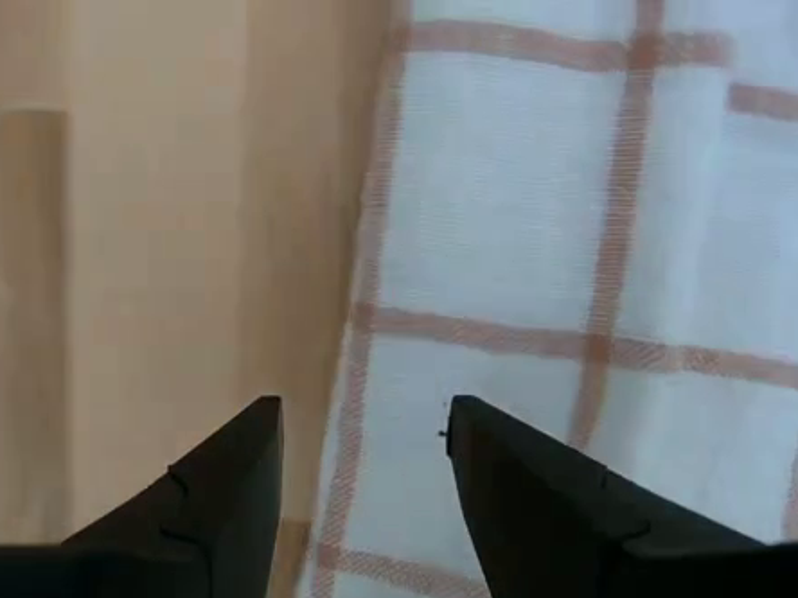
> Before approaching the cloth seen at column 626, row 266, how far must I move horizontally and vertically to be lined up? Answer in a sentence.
Jog 7.0 centimetres right and 1.7 centimetres up.
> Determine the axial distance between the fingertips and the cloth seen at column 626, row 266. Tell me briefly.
Something like 4.9 centimetres.
